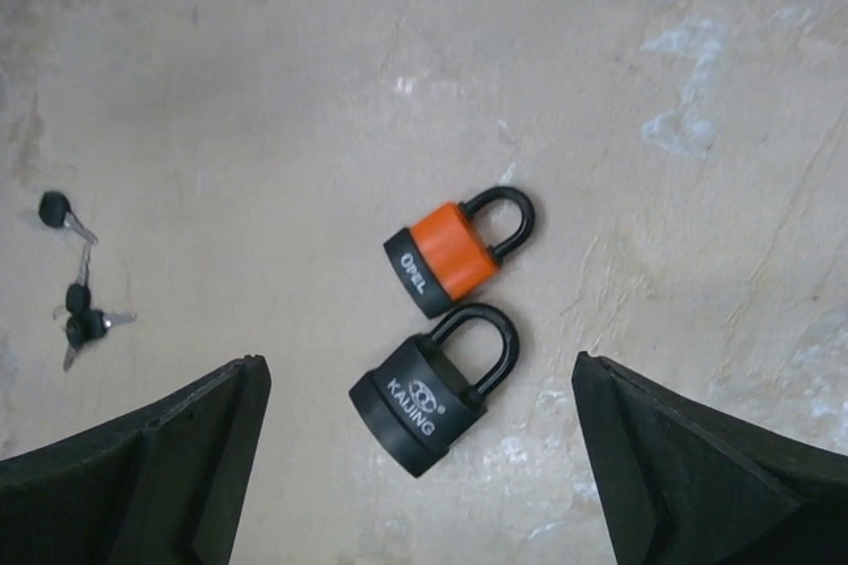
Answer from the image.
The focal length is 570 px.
### In comparison with the padlock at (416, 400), is the key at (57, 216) positioned left or right in the photo?
left

### camera-relative depth of the padlock versus the key: farther or closer?
closer

### Looking from the padlock in the image, is the key up or down?
up

